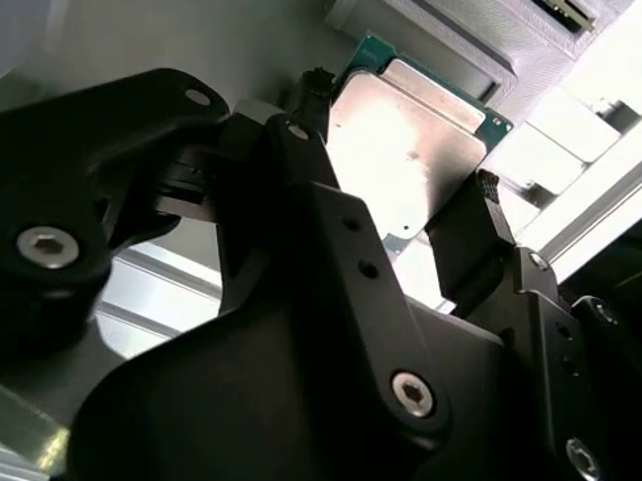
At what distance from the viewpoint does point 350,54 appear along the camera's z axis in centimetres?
16.4

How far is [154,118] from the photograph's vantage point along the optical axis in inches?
3.86

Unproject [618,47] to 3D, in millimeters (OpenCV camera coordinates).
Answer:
(97, -63, 166)

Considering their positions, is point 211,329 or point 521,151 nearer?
point 211,329

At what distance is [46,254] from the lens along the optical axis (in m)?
0.065

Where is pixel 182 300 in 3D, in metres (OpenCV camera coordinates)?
(-0.063, 0.027, 0.241)

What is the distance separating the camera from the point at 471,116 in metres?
0.148

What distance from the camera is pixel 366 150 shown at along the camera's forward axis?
150 millimetres

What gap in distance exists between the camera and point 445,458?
7.1 centimetres

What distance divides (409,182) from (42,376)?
11.5 centimetres

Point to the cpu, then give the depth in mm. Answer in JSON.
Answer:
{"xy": [417, 151], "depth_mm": 151}

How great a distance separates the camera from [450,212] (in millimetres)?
161

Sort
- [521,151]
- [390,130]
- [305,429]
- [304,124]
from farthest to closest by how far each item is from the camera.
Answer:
1. [521,151]
2. [390,130]
3. [304,124]
4. [305,429]

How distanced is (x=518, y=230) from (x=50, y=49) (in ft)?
0.594

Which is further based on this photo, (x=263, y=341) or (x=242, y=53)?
(x=242, y=53)

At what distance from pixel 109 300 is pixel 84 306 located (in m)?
0.187

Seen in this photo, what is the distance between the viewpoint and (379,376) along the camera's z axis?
6.6 cm

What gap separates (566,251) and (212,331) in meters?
0.186
